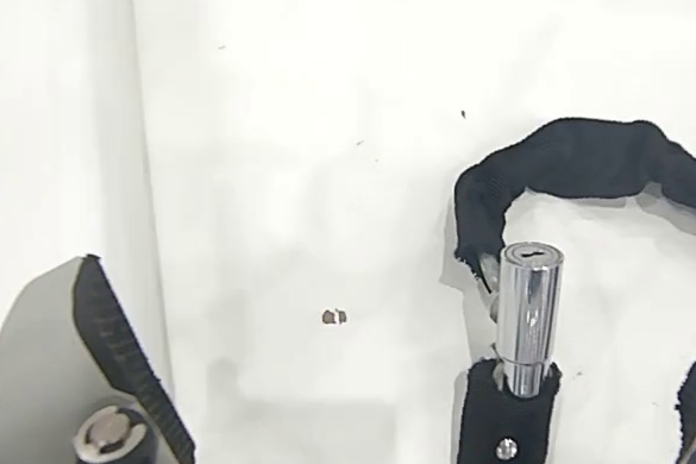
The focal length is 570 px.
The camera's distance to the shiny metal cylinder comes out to 165 millimetres.
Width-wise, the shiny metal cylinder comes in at 18 millimetres.
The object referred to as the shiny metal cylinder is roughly 48 millimetres long.
